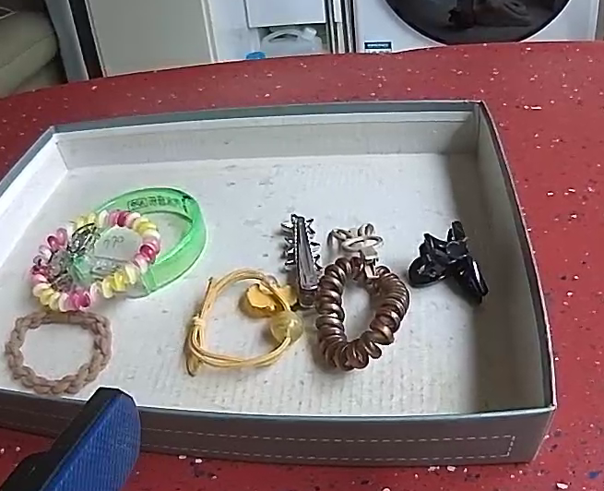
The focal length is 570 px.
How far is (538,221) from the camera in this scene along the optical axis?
28.3cm

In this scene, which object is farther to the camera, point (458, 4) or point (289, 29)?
point (289, 29)

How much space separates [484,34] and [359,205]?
1.123 meters

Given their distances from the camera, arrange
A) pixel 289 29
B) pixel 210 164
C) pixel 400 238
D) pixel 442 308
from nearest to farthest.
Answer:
1. pixel 442 308
2. pixel 400 238
3. pixel 210 164
4. pixel 289 29

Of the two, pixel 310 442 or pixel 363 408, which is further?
pixel 363 408

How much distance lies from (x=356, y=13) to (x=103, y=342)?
1.162m

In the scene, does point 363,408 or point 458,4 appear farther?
point 458,4

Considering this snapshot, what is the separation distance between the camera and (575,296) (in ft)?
0.784

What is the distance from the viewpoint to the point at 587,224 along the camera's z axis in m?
0.274

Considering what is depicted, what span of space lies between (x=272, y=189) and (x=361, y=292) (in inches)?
3.94

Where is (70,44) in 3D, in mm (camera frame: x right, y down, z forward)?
(-516, -428, 1113)

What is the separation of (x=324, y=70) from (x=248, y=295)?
276 millimetres

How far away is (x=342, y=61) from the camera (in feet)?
1.562

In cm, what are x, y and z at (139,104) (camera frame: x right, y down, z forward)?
(-14.1, -11.9, 46.3)

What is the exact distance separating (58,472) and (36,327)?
8.19 inches

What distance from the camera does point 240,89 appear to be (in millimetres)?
453

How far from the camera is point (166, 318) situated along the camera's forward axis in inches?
10.16

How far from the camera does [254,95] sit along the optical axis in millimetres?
443

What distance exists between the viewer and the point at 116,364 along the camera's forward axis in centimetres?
24.1

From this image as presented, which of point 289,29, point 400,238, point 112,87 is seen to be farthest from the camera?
point 289,29

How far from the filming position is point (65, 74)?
121.2 centimetres

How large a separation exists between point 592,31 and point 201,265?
130.4 cm

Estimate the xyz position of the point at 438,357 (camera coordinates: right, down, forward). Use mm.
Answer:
(55, 46, 223)
